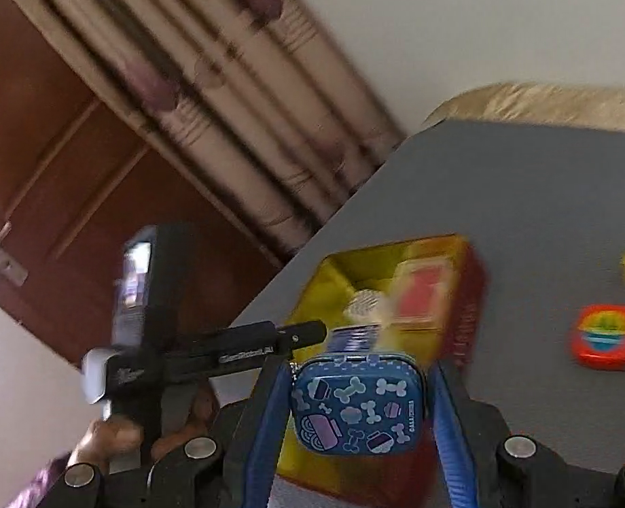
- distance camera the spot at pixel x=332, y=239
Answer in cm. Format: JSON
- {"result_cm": 62.5}
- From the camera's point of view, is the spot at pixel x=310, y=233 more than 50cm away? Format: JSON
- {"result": true}
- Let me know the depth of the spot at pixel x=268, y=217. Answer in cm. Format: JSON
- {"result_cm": 91.5}
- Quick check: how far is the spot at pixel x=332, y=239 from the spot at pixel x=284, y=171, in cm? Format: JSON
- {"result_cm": 33.2}
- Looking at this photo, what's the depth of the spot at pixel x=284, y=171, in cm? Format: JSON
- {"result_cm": 90.2}
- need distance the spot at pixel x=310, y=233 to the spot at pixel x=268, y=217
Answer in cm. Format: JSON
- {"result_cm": 11.6}
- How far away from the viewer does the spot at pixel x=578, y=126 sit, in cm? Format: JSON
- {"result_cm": 42.7}
